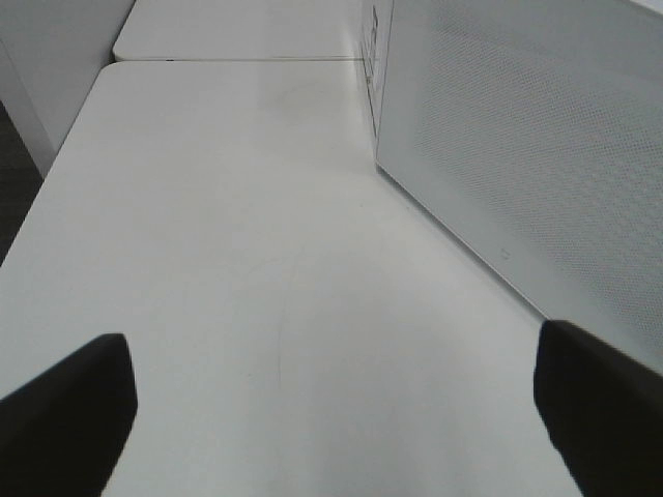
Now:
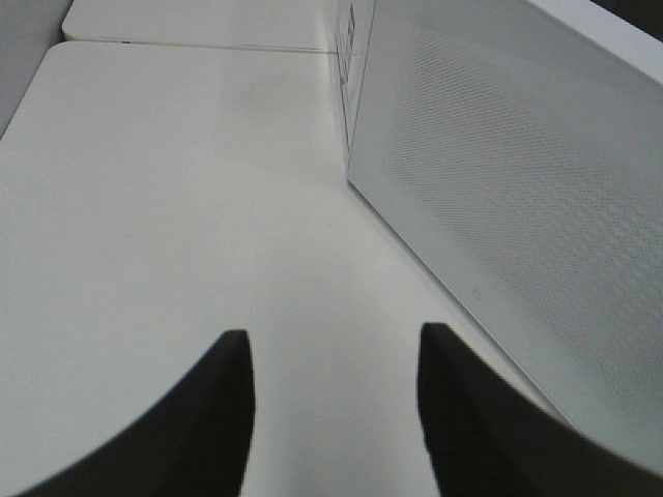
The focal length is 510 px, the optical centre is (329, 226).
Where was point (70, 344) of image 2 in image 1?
[131, 313]
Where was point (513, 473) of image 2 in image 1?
on the gripper
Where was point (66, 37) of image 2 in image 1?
[116, 59]
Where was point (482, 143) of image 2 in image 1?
[500, 107]
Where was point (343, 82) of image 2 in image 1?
[369, 81]
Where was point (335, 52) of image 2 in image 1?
[361, 58]
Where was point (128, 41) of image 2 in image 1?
[172, 59]
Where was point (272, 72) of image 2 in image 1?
[303, 79]
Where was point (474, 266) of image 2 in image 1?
[501, 230]
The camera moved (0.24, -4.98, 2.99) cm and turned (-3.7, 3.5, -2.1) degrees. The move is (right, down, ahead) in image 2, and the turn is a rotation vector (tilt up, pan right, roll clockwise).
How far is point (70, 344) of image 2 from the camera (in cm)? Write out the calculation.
In image 1: (131, 313)
Lens distortion: small
Without the rotation = (131, 313) rotated by (3.7, -3.5, 2.1) degrees = (94, 273)
Disparity in y = 273 - 344 = -71 px
Pixels from centre = 273 - 226 = 47 px
Depth = (focal length * move down - pixels from centre * move ahead) / disparity = (510 * (-4.98) - 47 * 2.99) / (-71) = (-2539.8 - 140.53) / (-71) = -2680.33 / (-71) = 37.8 cm
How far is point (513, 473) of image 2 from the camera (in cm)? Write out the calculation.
In image 1: it moves with the camera, so can't triangulate
Depth by eye ~ 7.3 cm
